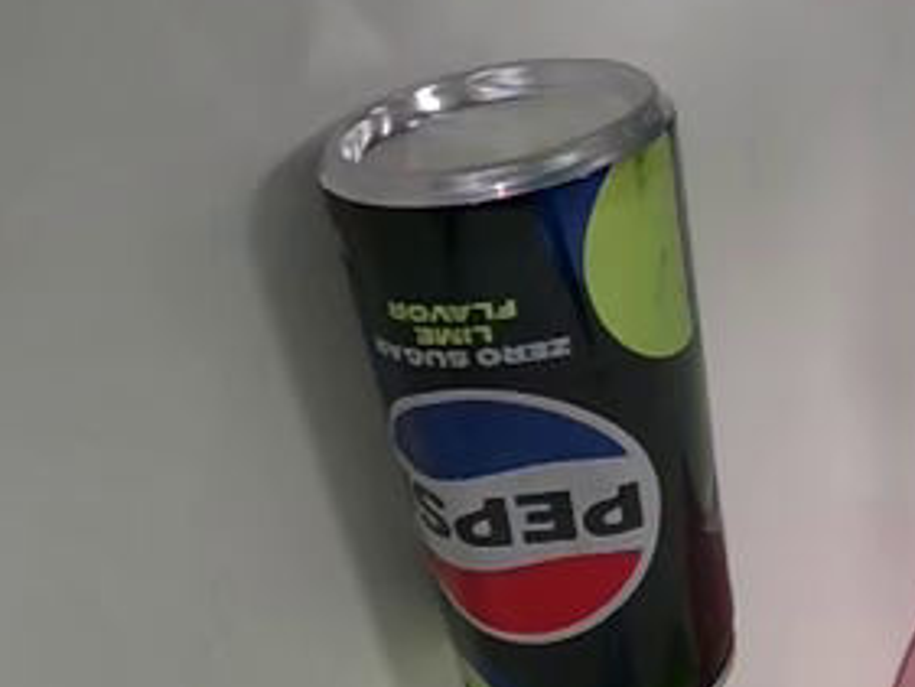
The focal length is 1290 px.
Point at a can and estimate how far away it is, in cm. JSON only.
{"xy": [522, 288], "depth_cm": 17.2}
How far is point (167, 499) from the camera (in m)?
0.190
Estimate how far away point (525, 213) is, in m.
0.166
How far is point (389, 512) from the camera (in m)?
0.228
